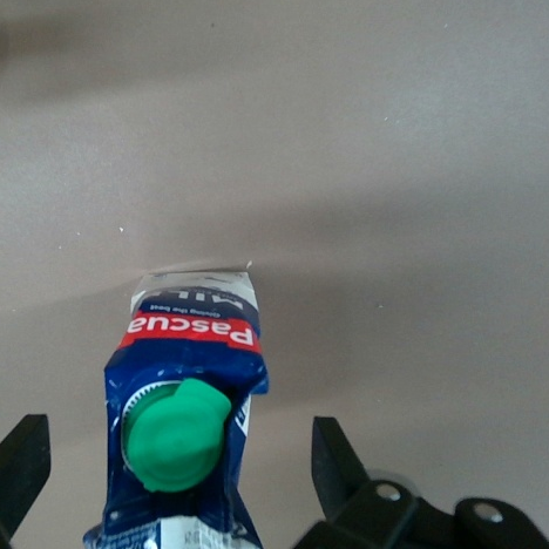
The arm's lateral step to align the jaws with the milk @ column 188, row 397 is 0.004 meters right.
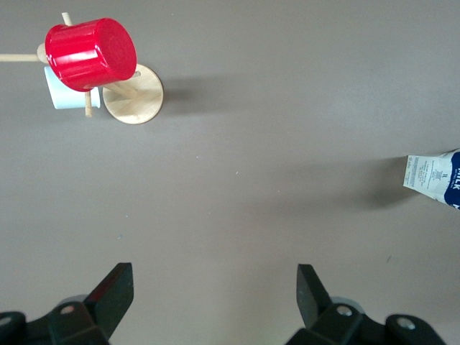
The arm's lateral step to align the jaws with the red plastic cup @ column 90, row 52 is 0.140 meters left.
